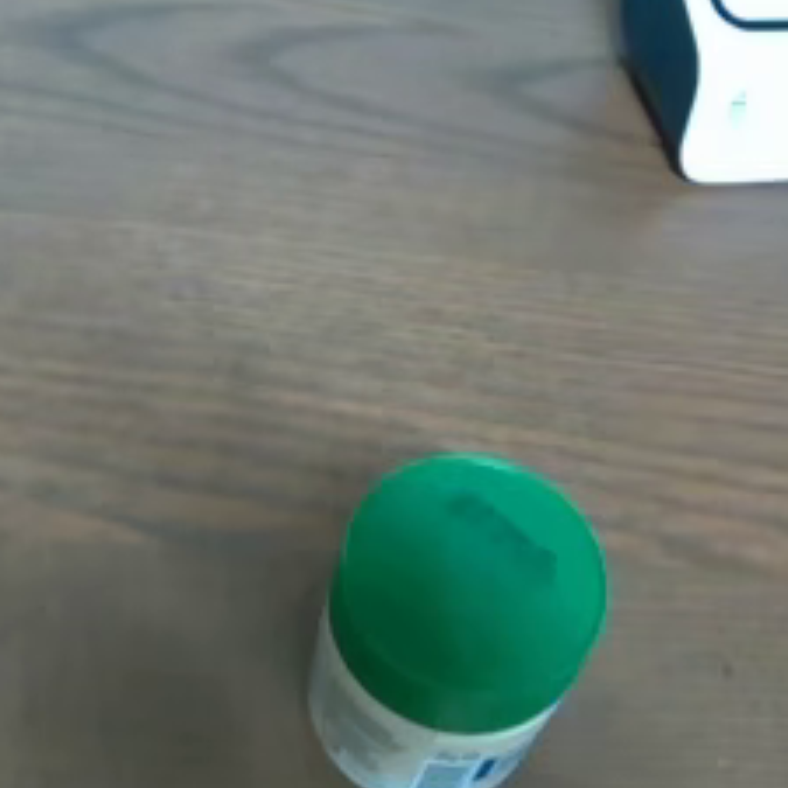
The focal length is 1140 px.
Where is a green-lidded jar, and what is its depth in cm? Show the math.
Location: (464, 621)
Opposite edges: (331, 592), (577, 674)
Size in the image = sqrt((577 - 331)^2 + (674 - 592)^2) = 259 px
Actual size ≈ 6.1 cm
Depth = focal length * actual size / size in the image = 1140 * 6.1 / 259 = 26.8 cm
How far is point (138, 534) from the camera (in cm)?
36.2
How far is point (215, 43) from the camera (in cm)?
50.6
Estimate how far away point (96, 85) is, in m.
0.480
